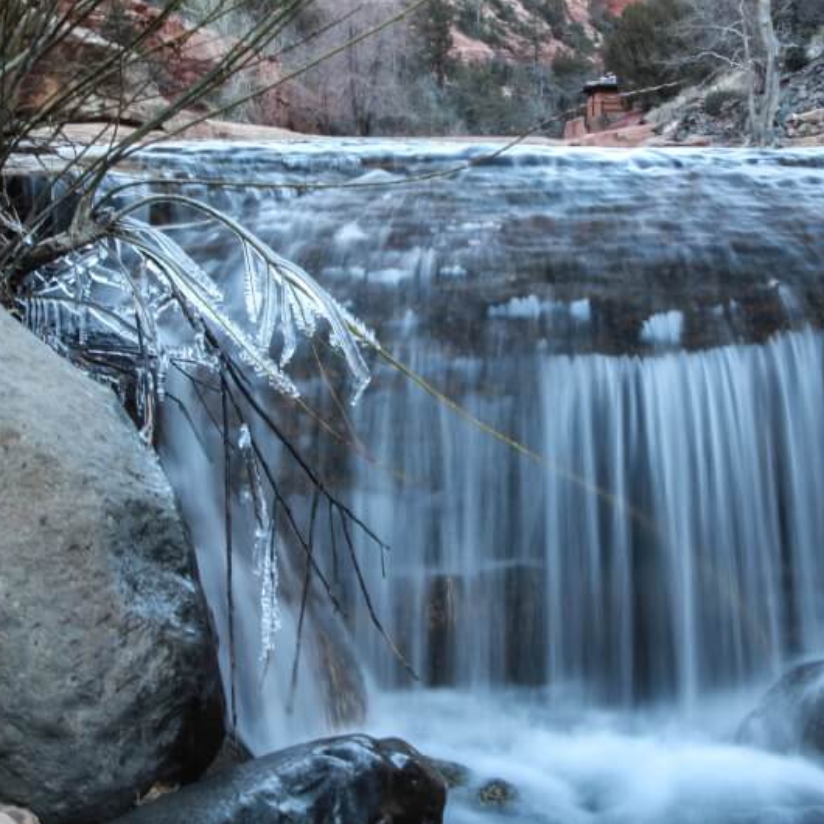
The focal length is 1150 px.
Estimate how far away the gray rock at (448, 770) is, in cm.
318.6
